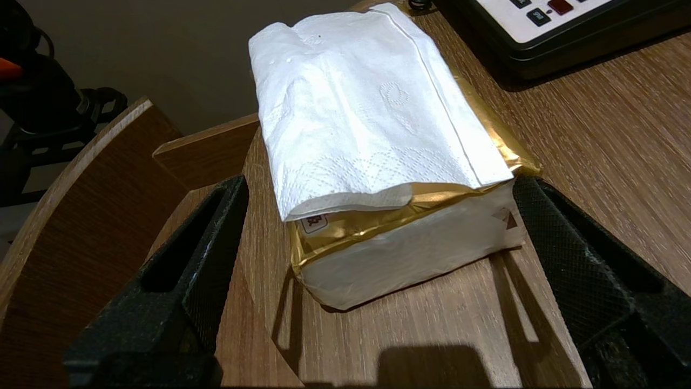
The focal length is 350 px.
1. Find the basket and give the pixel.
I don't see any basket in this image.
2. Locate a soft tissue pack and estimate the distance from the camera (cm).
(x=378, y=135), 12 centimeters
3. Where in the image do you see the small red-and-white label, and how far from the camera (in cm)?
(x=314, y=223), 13 centimeters
